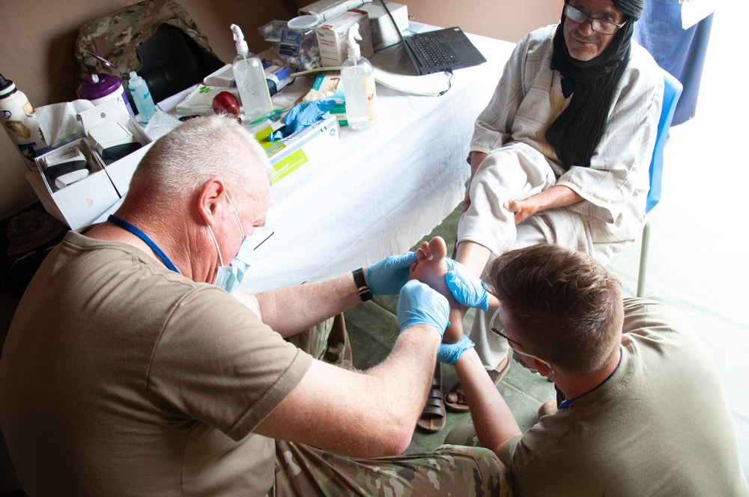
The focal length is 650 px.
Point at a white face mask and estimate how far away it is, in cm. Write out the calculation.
Position in the image: (237, 263)
Edge pixels: (228, 194), (230, 293)
Apparent size = √((230 - 228)² + (293 - 194)²) = 99 px
Actual size ≈ 16.2 cm
Distance = focal length · actual size / apparent size = 650 · 16.2 / 99 = 106.4 cm
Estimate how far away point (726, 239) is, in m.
1.75
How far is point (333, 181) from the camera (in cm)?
129.3
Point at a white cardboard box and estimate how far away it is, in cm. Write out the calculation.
Position in the image: (129, 160)
Edge pixels: (102, 104), (126, 191)
Apparent size = √((126 - 102)² + (191 - 104)²) = 90 px
Actual size ≈ 17.1 cm
Distance = focal length · actual size / apparent size = 650 · 17.1 / 90 = 123.5 cm
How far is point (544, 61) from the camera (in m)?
1.35
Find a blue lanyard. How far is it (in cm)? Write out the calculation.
Position in the image: (144, 239)
Edge pixels: (111, 214), (179, 270)
Apparent size = √((179 - 111)² + (270 - 214)²) = 88 px
Actual size ≈ 12.2 cm
Distance = focal length · actual size / apparent size = 650 · 12.2 / 88 = 90.1 cm
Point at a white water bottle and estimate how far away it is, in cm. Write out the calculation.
Position in the image: (358, 85)
Edge pixels: (352, 25), (363, 129)
Apparent size = √((363 - 352)² + (129 - 25)²) = 105 px
Actual size ≈ 21.6 cm
Distance = focal length · actual size / apparent size = 650 · 21.6 / 105 = 133.7 cm
